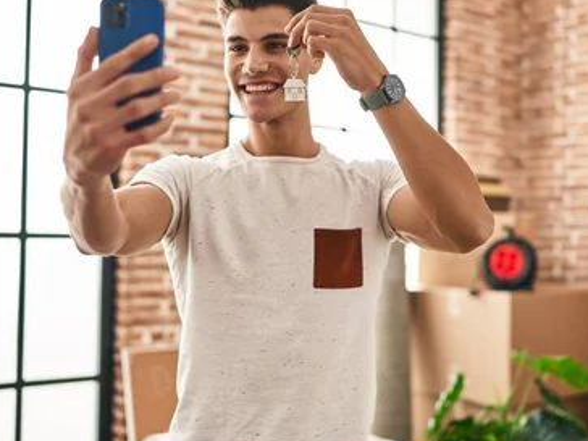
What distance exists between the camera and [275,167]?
1.34m

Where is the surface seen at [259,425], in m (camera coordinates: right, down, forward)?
(-0.05, 0.27, 1.21)

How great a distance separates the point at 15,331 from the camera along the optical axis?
10.8ft

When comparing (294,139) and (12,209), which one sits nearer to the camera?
(294,139)

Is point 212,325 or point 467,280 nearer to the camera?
point 212,325

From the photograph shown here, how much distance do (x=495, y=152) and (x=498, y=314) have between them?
136 centimetres

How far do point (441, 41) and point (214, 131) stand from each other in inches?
66.1

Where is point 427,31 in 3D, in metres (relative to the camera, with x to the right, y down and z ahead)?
(0.70, -0.99, 4.78)

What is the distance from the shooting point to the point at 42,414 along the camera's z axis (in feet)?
11.0

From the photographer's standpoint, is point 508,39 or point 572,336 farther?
point 508,39

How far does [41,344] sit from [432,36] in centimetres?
261

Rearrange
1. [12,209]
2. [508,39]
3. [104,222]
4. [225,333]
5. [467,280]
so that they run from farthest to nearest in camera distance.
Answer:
[508,39], [467,280], [12,209], [225,333], [104,222]

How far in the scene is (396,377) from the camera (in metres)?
3.92

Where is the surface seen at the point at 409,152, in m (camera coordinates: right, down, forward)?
(0.15, -0.09, 1.17)

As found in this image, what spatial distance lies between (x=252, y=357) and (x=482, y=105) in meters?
3.92

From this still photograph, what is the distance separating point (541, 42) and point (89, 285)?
2903 millimetres

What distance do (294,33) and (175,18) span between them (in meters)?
2.52

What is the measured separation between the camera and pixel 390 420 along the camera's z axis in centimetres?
388

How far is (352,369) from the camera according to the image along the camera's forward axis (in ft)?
4.15

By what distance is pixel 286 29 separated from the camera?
1.17 metres

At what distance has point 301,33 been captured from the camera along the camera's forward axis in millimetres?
1155

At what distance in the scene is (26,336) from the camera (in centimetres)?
332

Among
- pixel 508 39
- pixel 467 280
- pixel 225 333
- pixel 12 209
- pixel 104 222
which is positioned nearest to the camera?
pixel 104 222
